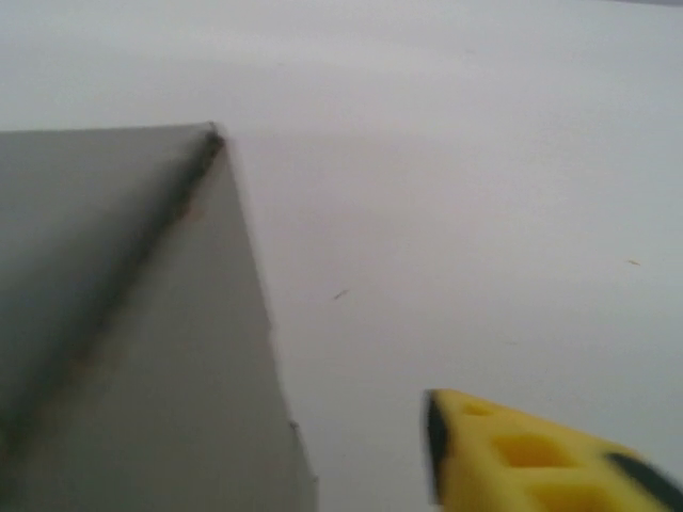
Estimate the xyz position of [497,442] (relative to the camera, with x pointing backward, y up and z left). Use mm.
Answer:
(-69, -31, -26)

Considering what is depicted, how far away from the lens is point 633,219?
0.230 meters

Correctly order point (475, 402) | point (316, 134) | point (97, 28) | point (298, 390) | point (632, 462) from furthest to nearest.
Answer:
point (97, 28) > point (316, 134) > point (298, 390) > point (475, 402) > point (632, 462)

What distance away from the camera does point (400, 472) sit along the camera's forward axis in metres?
0.170

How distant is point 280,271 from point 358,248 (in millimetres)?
41

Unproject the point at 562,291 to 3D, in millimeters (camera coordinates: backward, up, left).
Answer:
(-208, -18, -110)

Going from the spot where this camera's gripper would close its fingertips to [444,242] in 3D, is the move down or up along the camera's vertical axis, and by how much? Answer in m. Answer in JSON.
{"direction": "up", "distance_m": 0.042}

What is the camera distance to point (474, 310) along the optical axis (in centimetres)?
20.2

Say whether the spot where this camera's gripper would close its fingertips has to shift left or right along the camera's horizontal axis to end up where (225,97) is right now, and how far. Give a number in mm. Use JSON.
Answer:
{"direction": "left", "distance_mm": 74}

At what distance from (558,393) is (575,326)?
0.035 meters

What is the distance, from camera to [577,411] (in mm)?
183

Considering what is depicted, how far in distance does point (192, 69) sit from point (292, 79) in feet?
0.213

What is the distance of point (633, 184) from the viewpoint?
241mm

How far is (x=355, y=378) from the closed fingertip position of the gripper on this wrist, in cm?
9.4

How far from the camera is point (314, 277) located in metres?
0.206

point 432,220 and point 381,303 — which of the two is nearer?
point 381,303

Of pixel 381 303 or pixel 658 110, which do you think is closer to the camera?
pixel 381 303

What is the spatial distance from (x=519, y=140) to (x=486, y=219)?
0.209 feet

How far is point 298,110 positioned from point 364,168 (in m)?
0.058

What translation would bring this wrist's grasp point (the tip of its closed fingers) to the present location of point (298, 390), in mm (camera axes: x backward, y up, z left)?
(-89, -24, 21)

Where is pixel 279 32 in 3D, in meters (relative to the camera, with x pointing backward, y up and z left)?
(-0.286, 0.154, 0.045)

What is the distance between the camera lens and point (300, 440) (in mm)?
174

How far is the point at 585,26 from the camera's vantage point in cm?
30.4

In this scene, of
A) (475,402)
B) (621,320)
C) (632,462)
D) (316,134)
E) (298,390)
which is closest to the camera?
(632,462)

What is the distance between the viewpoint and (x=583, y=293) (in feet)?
0.683

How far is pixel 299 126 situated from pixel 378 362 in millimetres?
145

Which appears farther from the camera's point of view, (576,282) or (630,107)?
(630,107)
